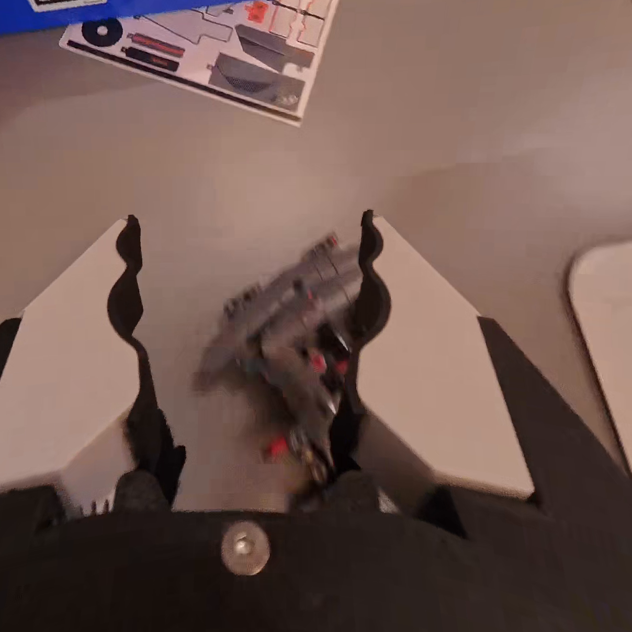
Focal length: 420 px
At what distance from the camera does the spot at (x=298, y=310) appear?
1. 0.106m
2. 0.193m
2. 0.193m
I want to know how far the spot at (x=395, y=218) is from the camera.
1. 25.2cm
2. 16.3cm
1. 25.2cm
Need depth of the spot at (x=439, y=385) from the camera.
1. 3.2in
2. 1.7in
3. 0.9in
1. 3.2in
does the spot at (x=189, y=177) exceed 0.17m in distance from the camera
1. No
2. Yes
2. Yes
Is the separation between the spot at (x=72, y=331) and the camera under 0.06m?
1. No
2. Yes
1. No
